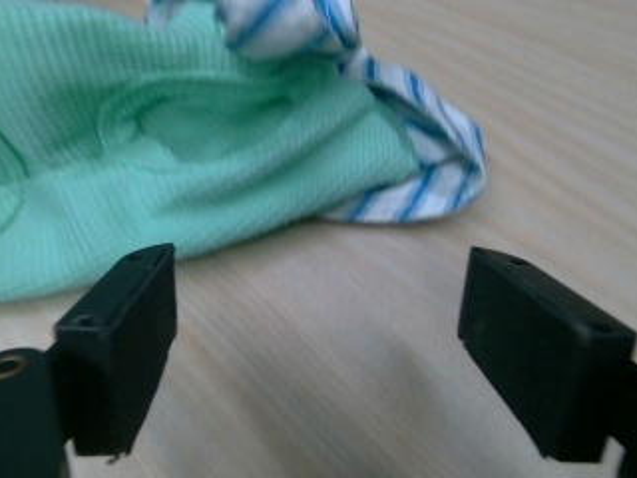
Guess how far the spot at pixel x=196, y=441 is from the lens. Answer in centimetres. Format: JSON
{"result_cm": 11.3}
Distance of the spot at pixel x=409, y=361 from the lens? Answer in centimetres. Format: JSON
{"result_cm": 12.6}
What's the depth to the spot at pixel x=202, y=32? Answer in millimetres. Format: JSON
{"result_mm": 135}
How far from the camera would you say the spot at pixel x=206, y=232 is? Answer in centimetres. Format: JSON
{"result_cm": 13.8}
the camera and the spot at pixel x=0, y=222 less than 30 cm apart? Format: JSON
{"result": true}
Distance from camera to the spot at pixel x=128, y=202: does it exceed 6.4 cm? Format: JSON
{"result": true}
